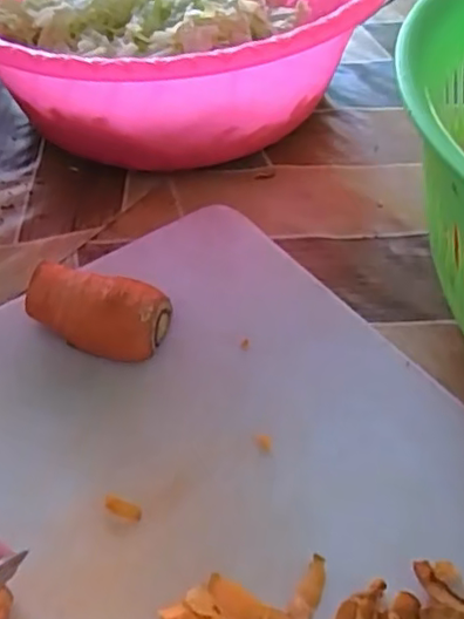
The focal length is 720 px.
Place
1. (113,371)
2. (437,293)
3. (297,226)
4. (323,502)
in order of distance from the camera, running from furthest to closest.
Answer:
(297,226)
(437,293)
(113,371)
(323,502)

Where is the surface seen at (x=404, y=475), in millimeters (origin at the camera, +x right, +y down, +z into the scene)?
(57, 54, 255)

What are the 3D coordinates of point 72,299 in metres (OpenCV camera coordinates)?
(-0.064, -0.004, 0.285)

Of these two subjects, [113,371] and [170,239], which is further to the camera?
[170,239]

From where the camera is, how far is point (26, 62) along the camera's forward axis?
0.296 m

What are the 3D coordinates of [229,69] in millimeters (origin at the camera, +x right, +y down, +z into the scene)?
(-1, -100, 292)

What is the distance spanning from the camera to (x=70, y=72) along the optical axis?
0.292 m

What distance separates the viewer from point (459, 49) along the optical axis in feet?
0.903

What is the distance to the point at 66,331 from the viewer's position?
0.953 feet

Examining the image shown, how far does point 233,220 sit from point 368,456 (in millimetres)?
132

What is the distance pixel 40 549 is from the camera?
0.788ft

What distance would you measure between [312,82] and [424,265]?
104 millimetres

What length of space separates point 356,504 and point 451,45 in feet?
0.559

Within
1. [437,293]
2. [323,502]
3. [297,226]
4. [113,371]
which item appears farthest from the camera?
[297,226]

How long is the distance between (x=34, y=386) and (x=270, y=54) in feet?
0.544

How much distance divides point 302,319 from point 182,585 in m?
0.114

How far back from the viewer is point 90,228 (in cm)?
35.1

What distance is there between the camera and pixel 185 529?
24.7cm

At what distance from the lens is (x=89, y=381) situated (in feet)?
0.935

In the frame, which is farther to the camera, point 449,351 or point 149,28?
point 149,28

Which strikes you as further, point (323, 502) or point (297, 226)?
point (297, 226)

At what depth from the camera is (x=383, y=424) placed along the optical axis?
26.9 cm

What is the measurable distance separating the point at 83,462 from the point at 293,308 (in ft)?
0.346
